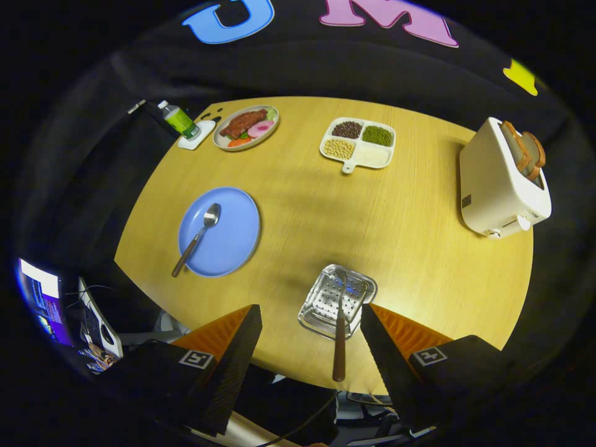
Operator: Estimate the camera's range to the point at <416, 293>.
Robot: It's 27.8 centimeters away.
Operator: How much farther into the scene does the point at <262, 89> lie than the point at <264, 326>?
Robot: Roughly 28.1 centimeters.
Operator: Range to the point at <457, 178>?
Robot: Somewhere near 33.5 centimeters.
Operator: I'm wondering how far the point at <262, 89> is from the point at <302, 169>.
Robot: It comes to 49.5 centimeters.
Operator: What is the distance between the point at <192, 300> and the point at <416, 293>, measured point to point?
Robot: 45.0 centimeters or so.
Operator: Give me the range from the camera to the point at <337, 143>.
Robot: 42.4 centimeters.
